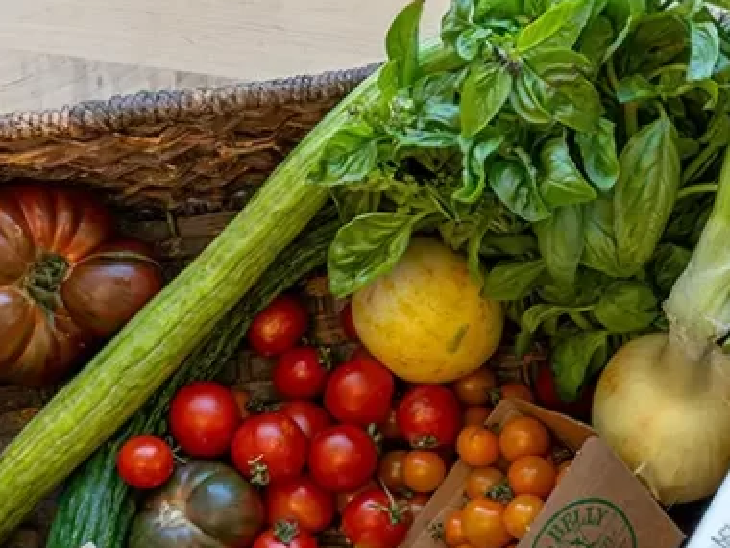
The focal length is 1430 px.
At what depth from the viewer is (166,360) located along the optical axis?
104 cm

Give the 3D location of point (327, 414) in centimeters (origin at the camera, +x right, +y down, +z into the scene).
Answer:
(-3, 11, 109)

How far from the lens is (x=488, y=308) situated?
40.3 inches

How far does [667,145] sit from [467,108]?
0.13 metres

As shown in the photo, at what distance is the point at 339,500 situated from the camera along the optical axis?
108cm

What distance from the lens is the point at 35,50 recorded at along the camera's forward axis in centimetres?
122

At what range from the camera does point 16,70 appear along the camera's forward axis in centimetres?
121

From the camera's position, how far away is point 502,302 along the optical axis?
3.41ft

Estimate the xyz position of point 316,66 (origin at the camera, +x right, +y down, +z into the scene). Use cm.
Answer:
(-4, -17, 121)

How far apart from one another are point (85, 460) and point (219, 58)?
1.19 ft

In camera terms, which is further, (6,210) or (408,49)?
(6,210)

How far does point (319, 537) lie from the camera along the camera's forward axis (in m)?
1.09

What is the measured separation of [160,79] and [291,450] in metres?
0.35

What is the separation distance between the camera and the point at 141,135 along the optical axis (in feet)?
3.39

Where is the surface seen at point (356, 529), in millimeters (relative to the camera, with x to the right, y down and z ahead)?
(-6, 186, 1039)

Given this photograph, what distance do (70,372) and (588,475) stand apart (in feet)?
1.34

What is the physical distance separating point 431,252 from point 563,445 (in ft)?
0.58

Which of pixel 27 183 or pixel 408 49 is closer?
pixel 408 49

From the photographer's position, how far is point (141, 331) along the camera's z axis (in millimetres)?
1039

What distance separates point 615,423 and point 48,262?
17.0 inches

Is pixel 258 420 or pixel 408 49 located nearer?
pixel 408 49
